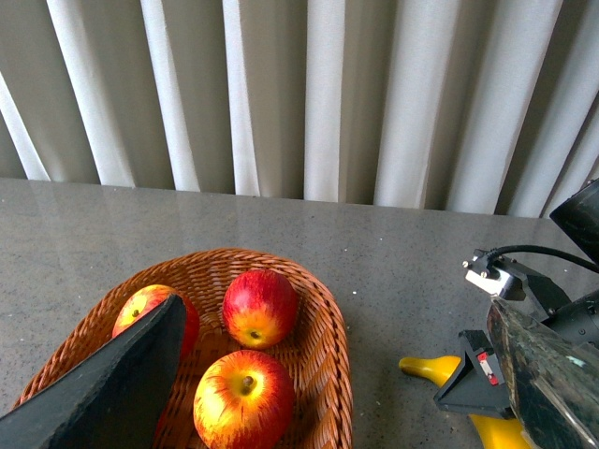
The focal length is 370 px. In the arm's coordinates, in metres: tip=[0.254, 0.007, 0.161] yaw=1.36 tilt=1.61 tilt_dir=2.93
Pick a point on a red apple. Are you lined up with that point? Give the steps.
Red apple: at (244, 393)
Going straight down, the gripper lands: below the image
Gap right in the image ≈ -0.042 m
Gap up in the image ≈ 0.094 m
Image right, in the arm's axes = (cos(yaw), sin(yaw)) = (cos(1.36), sin(1.36)) = (0.209, 0.978)
Image up, in the arm's axes = (-sin(yaw), cos(yaw)) = (-0.978, 0.209)
Move = gap right · image right + gap up · image up = -0.042 · (0.209, 0.978) + 0.094 · (-0.978, 0.209) = (-0.101, -0.021) m
New position = tip + move = (0.254, 0.007) + (-0.101, -0.021) = (0.153, -0.014) m
Length of the move = √((-0.101)² + (-0.021)²) = 0.103 m
Lined up (within 0.02 m)? 0.103 ≥ 0.02, so no
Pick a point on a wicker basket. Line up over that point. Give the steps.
Wicker basket: at (313, 353)
Going straight down, the gripper lands: below the image
Gap right in the image ≈ 0.010 m
Gap up in the image ≈ 0.168 m
Image right, in the arm's axes = (cos(yaw), sin(yaw)) = (cos(1.36), sin(1.36)) = (0.209, 0.978)
Image up, in the arm's axes = (-sin(yaw), cos(yaw)) = (-0.978, 0.209)
Move = gap right · image right + gap up · image up = 0.010 · (0.209, 0.978) + 0.168 · (-0.978, 0.209) = (-0.162, 0.045) m
New position = tip + move = (0.254, 0.007) + (-0.162, 0.045) = (0.092, 0.052) m
Length of the move = √((-0.162)² + 0.045²) = 0.168 m
Lined up before the move (within 0.02 m)? 0.168 ≥ 0.02, so no
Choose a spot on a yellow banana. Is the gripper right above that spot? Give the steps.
Yellow banana: at (500, 434)
Going straight down, the gripper lands: below the image
Gap right in the image ≈ 0.152 m
Gap up in the image ≈ 0.097 m
Image right, in the arm's axes = (cos(yaw), sin(yaw)) = (cos(1.36), sin(1.36)) = (0.209, 0.978)
Image up, in the arm's axes = (-sin(yaw), cos(yaw)) = (-0.978, 0.209)
Move = gap right · image right + gap up · image up = 0.152 · (0.209, 0.978) + 0.097 · (-0.978, 0.209) = (-0.063, 0.169) m
New position = tip + move = (0.254, 0.007) + (-0.063, 0.169) = (0.191, 0.176) m
Length of the move = √((-0.063)² + 0.169²) = 0.180 m
Lined up (within 0.02 m)? 0.180 ≥ 0.02, so no
